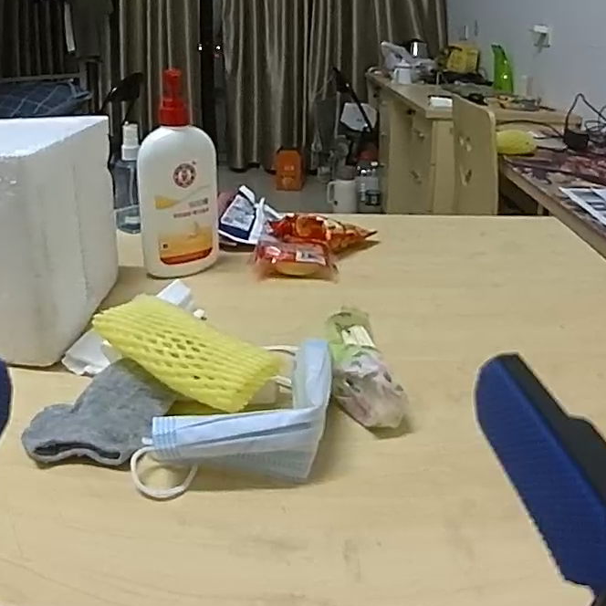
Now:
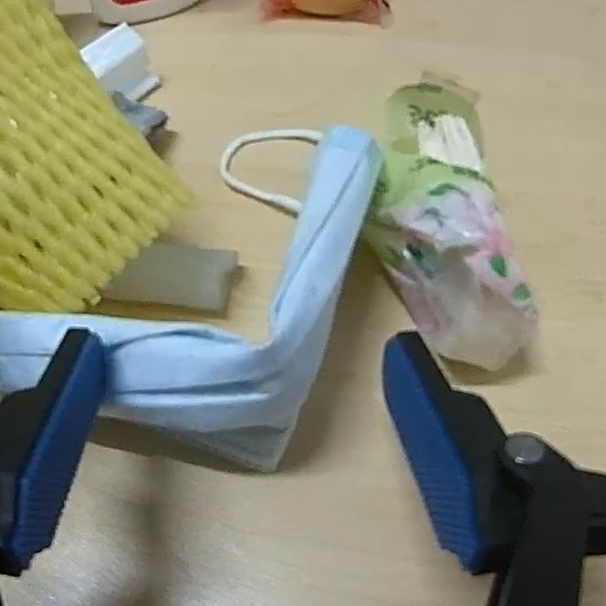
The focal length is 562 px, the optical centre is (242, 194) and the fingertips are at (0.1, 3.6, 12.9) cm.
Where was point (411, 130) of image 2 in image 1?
[338, 334]
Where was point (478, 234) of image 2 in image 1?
[376, 367]
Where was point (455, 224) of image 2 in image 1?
[366, 365]
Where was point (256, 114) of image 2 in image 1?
[269, 333]
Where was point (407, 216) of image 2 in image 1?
[344, 367]
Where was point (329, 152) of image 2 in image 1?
[309, 349]
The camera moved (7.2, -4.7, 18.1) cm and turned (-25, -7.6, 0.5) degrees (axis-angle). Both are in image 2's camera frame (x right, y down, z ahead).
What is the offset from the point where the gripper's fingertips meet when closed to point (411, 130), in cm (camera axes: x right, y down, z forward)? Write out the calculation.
In image 1: (338, 334)
Lens distortion: too large to triangulate
Depth by eye ≈ 16.3 cm
Right of the camera ≈ 5.1 cm
Down from the camera ≈ -1.9 cm
From the fingertips = (right, down, depth) - fingertips = (5.1, -1.9, 16.3) - (0.1, 3.6, 12.9) = (5.0, -5.5, 3.4) cm
Between the fingers? no
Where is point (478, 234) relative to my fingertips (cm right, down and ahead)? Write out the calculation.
In image 1: (376, 367)
Lens distortion: too large to triangulate
Depth by eye ≈ 12.6 cm
Right of the camera ≈ 5.7 cm
Down from the camera ≈ 0.9 cm
From the fingertips = (right, down, depth) - fingertips = (5.7, 0.9, 12.6) - (0.1, 3.6, 12.9) = (5.6, -2.7, -0.3) cm
Between the fingers? no
